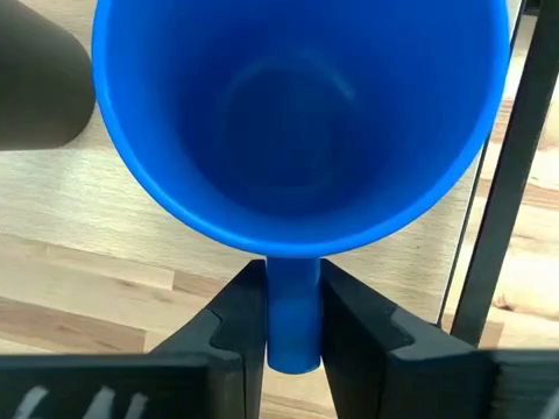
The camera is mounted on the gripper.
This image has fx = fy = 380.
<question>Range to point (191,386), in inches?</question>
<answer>1.4</answer>
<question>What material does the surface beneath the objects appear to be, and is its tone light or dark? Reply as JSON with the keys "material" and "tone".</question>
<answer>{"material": "wood", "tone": "light"}</answer>
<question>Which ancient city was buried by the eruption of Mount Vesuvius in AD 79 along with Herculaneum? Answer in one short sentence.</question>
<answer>The city was Pompeii.</answer>
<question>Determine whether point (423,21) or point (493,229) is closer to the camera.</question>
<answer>point (423,21)</answer>
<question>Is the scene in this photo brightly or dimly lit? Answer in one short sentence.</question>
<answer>The scene is brightly lit.</answer>
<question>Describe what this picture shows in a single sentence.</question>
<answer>Black gripper fingers hold a blue mug by its handle above a light wood-grain surface, with a dark grey rounded object at the left and a black bar at the right.</answer>
